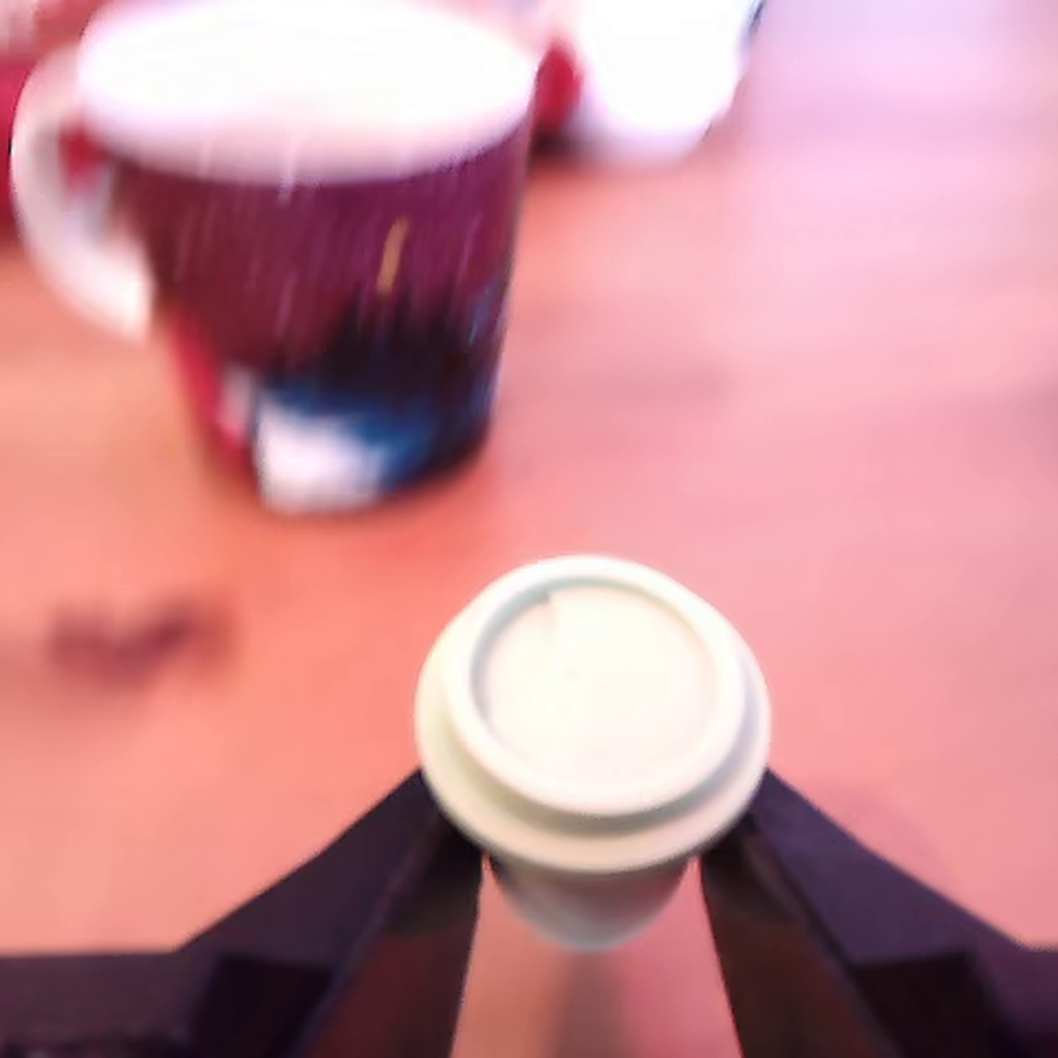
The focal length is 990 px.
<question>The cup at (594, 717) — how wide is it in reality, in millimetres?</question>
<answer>34</answer>
